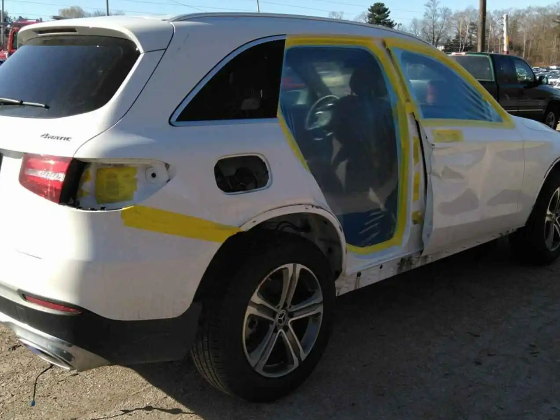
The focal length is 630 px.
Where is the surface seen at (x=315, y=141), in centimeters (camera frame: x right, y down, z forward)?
(21, -40, 368)

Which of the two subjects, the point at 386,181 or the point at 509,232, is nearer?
the point at 386,181

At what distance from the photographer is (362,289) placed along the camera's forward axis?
4.76 m

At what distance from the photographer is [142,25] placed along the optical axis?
274cm

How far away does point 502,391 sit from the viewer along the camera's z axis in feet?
10.6

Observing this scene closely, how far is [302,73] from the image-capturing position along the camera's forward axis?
344cm

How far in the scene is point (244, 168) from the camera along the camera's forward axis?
110 inches

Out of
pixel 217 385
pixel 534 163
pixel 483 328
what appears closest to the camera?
pixel 217 385

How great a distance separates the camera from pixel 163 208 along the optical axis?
8.11ft

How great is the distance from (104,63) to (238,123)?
631 mm

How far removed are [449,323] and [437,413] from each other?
1.13m

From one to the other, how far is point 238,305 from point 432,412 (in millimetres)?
1127

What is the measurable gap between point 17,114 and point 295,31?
4.65 ft

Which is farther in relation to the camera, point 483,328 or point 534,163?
point 534,163

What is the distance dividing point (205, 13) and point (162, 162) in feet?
3.01

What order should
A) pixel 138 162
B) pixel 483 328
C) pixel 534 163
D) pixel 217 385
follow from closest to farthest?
pixel 138 162 < pixel 217 385 < pixel 483 328 < pixel 534 163

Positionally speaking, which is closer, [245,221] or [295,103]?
[245,221]

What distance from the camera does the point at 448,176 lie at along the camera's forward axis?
13.0ft

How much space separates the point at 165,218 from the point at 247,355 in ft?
2.65

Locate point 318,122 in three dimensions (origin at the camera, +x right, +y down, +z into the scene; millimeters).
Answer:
(233, -529, 3770)

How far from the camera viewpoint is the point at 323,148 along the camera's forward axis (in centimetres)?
370

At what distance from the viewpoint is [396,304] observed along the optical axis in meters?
4.41

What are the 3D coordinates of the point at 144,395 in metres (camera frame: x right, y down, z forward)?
(-0.68, 0.93, 3.18)
